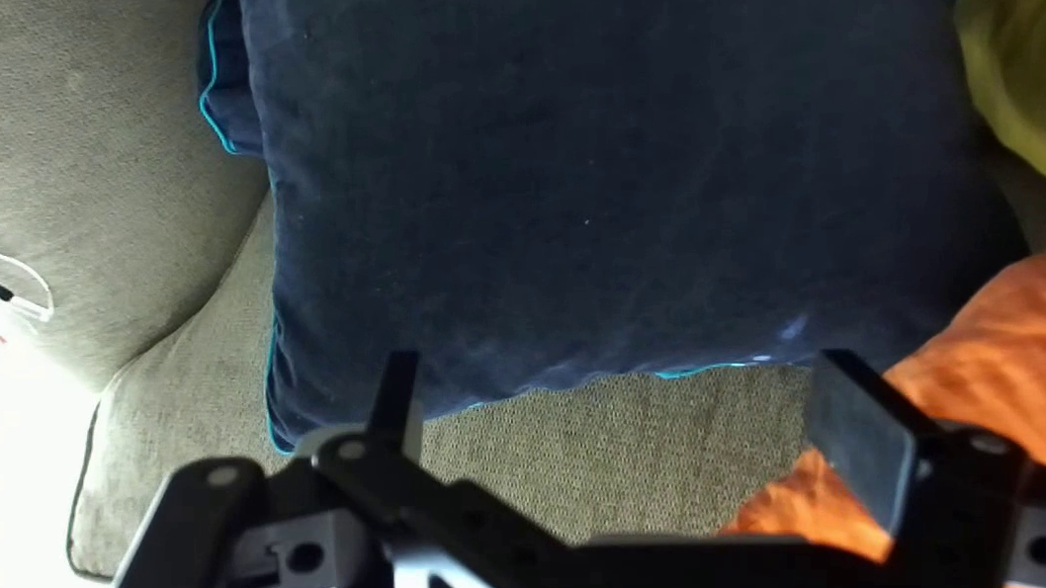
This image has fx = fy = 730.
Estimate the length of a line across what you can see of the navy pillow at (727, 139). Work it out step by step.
Physical size ≈ 34.7 cm
Endpoints: (272, 184), (973, 115)
Apparent size = √((973 − 272)² + (184 − 115)²) = 704 px
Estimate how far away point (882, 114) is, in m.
0.31
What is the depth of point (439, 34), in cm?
34.1
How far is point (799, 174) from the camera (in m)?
0.31
